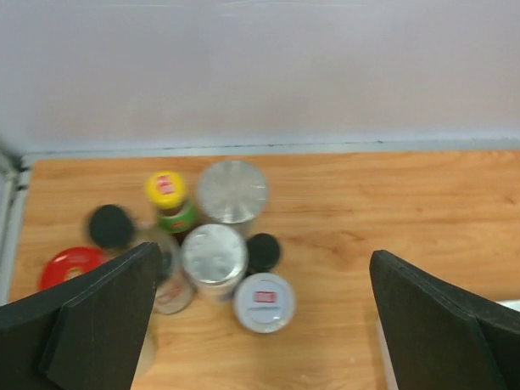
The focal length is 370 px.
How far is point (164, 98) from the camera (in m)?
0.454
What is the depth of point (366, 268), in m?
0.497
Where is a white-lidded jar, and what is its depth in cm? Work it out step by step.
Pixel: (215, 257)
Endpoints: (183, 263), (247, 263)
Apparent size = 247 - 183 = 64 px
Real size ≈ 5.8 cm
Distance = focal length * real size / apparent size = 370 * 5.8 / 64 = 33.5 cm
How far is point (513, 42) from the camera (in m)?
0.406
